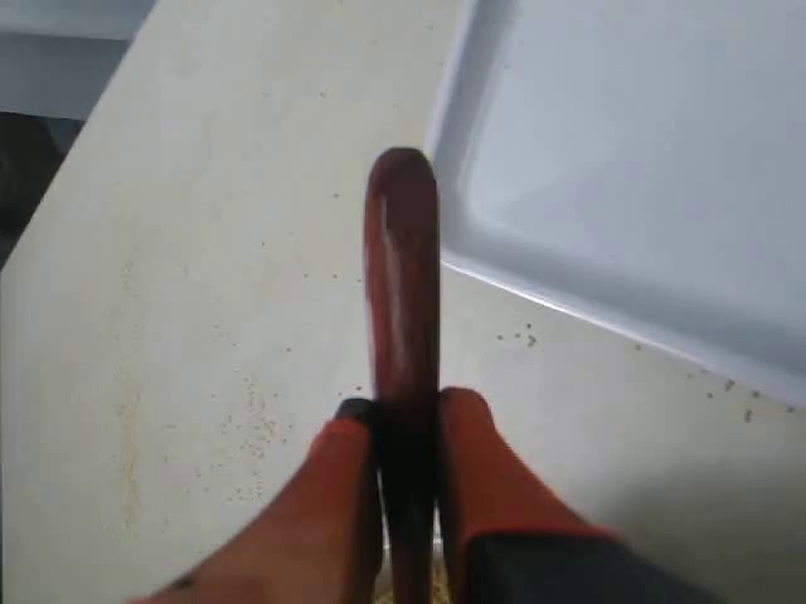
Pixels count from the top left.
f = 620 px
> gap between jaw tips and the spoon handle at pixel (x=401, y=269)? Answer in a sentence.
I estimate 4.5 cm.
